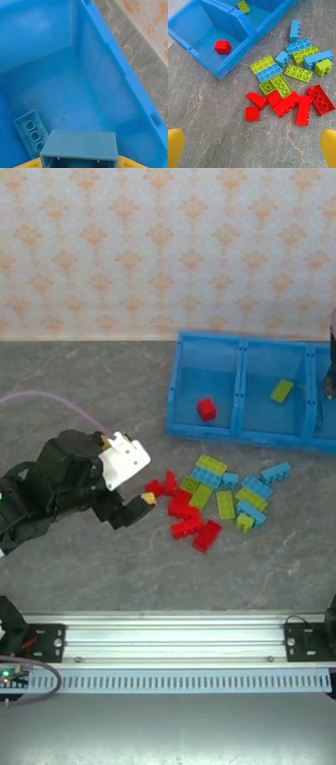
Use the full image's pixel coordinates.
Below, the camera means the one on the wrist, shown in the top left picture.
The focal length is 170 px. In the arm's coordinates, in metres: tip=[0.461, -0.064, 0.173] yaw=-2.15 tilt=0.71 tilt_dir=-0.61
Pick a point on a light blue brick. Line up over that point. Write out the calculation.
Light blue brick: pixel (79, 149)
Where the gripper would land: (84, 165)
Gap right in the picture ≈ -0.002 m
Gap up in the picture ≈ 0.009 m
Picture right, in the arm's axes = (cos(yaw), sin(yaw)) = (cos(-2.15), sin(-2.15)) = (-0.547, -0.837)
Picture up, in the arm's axes = (-sin(yaw), cos(yaw)) = (0.837, -0.547)
Move = gap right × picture right + gap up × picture up = -0.002 × (-0.547, -0.837) + 0.009 × (0.837, -0.547) = (0.009, -0.003) m
New position = tip + move = (0.461, -0.064) + (0.009, -0.003) = (0.470, -0.067) m
Length of the move = √(0.009² + (-0.003)²) = 0.009 m
Lined up already (within 0.02 m)? 0.009 < 0.02, so yes
